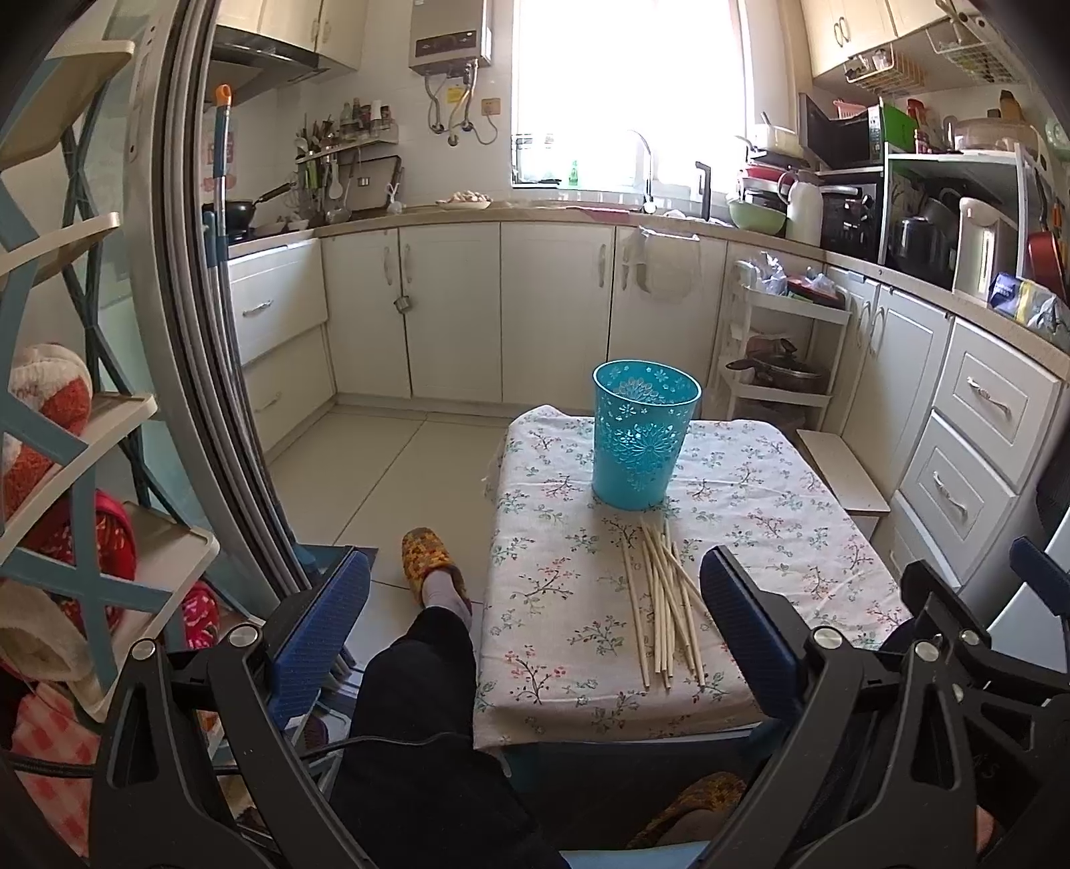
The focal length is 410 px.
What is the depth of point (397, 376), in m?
1.536
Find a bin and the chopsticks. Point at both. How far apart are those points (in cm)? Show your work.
Bin: at (643, 435), depth ≈ 43.8 cm
Chopsticks: at (661, 601), depth ≈ 36.7 cm
Difference in the image plane ≈ 16.3 cm
Depth difference = 43.8 - 36.7 = 7.1 cm
Distance = √(difference in the image plane² + depth difference²) = √(16.3² + 7.1²) = 17.8 cm
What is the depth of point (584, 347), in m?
1.367
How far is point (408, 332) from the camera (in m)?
1.431
